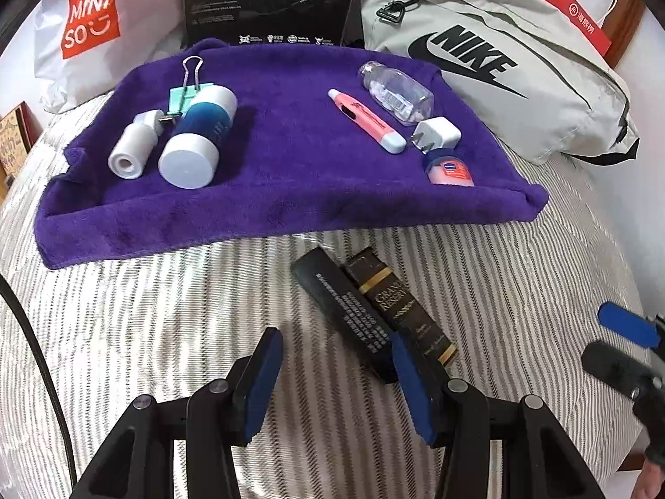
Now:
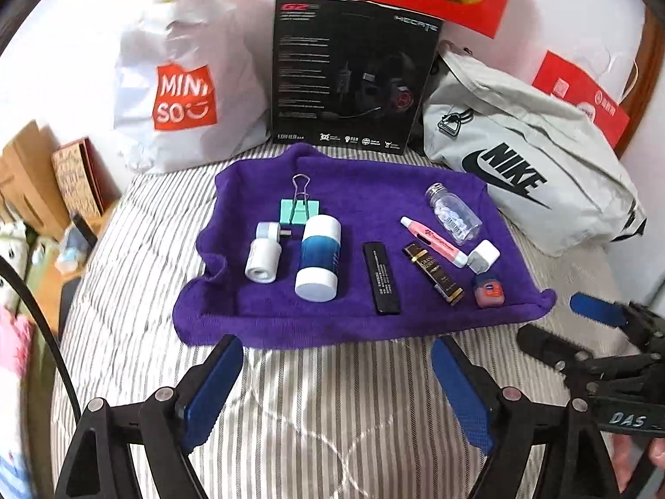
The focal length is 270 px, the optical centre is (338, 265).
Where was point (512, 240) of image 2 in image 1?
[478, 125]
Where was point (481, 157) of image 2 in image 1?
[431, 41]
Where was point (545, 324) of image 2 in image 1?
[535, 234]
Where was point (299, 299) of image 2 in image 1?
[167, 186]
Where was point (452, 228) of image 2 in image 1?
[393, 105]
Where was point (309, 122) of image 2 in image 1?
[226, 25]
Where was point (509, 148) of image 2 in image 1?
[465, 30]
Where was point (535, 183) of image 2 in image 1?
[502, 67]
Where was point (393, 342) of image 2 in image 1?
[297, 239]
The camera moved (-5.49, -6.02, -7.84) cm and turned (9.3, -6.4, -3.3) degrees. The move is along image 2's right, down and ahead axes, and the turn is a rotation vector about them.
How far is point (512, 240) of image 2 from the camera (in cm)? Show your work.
Same point in image 1: (478, 125)
Lens distortion: too large to triangulate
Depth: about 27.5 cm
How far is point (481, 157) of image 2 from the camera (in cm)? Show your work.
Same point in image 1: (431, 41)
Lens distortion: too large to triangulate
Depth: about 31.7 cm
